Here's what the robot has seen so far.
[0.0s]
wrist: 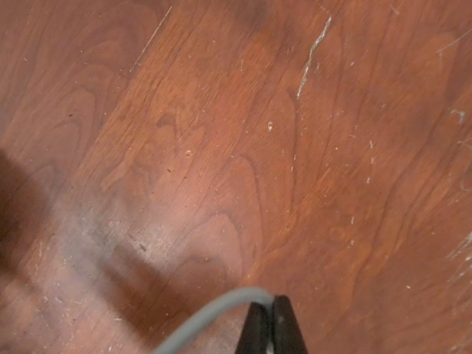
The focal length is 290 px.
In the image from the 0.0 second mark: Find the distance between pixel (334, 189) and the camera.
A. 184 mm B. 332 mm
A. 184 mm
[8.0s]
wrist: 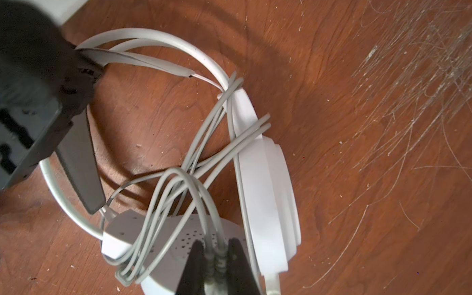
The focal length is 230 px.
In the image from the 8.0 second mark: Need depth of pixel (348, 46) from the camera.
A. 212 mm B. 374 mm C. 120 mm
A. 212 mm
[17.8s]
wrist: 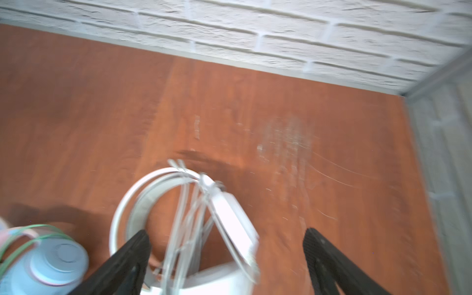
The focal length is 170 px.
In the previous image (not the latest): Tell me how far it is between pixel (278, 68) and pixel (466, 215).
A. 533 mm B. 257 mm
B. 257 mm
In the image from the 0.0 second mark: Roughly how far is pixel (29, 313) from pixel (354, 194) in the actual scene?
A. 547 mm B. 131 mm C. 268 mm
C. 268 mm
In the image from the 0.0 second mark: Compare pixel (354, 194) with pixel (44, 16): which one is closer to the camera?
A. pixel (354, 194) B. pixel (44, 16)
A. pixel (354, 194)
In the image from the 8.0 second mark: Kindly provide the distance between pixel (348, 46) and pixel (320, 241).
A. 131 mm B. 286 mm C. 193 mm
C. 193 mm
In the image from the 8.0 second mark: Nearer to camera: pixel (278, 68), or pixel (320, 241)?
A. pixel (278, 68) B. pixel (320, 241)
A. pixel (278, 68)
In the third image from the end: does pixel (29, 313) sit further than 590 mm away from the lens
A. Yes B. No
B. No
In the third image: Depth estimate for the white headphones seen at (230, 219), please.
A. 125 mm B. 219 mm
B. 219 mm
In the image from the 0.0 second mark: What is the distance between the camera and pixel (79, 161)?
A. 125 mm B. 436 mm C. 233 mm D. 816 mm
C. 233 mm
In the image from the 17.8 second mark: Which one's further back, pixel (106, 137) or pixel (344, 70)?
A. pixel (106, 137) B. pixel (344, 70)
B. pixel (344, 70)
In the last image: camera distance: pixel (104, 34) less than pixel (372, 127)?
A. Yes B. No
B. No
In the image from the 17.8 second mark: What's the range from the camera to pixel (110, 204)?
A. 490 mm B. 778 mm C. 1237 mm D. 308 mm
D. 308 mm
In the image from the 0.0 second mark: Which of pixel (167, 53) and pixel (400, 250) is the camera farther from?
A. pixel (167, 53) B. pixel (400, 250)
A. pixel (167, 53)
